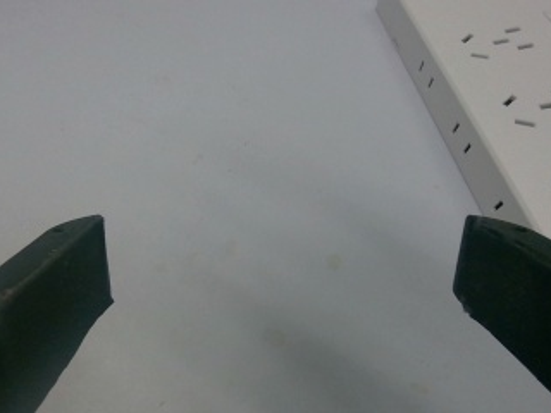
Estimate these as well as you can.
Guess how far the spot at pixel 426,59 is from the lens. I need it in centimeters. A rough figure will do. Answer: Around 21 cm
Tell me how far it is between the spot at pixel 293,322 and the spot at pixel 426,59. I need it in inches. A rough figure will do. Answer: Around 6 in
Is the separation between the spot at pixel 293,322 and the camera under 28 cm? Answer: Yes
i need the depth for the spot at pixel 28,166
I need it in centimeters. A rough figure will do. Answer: Around 20 cm
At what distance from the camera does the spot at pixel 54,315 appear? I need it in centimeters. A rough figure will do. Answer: Around 7 cm
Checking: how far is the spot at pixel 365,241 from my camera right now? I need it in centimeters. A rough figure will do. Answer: Around 18 cm
